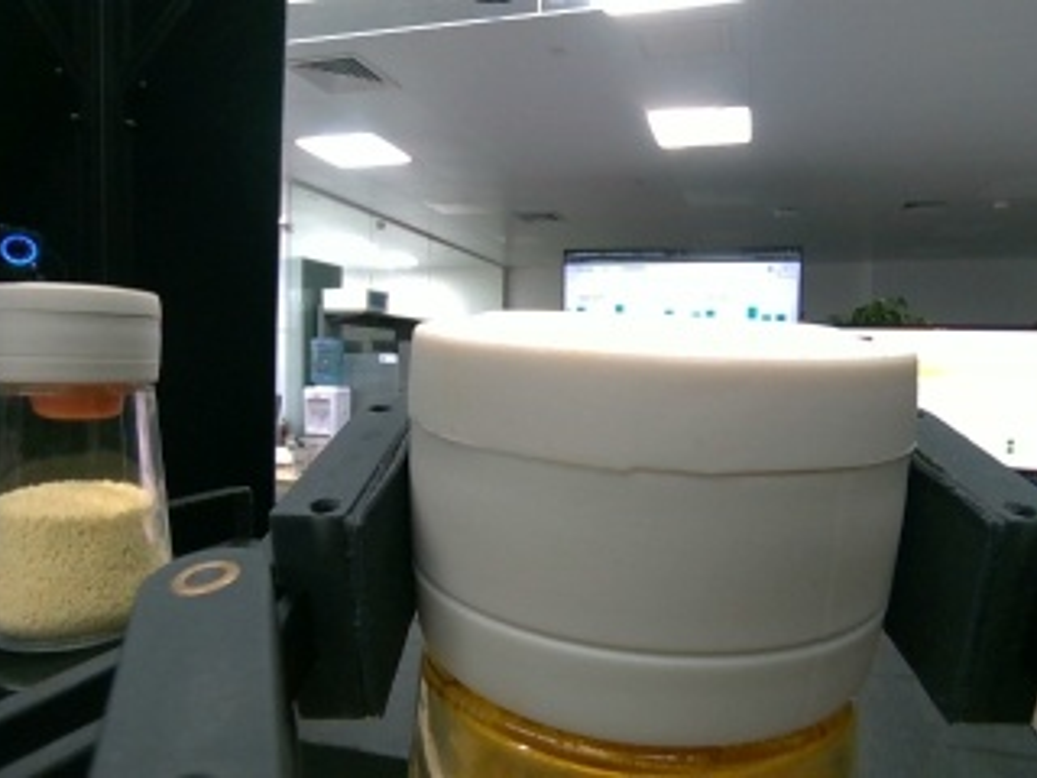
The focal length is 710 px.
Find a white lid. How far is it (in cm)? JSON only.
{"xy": [662, 523], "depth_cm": 6.1}
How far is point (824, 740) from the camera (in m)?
0.072
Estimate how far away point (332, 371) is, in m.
5.083
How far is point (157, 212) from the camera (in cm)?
128.3
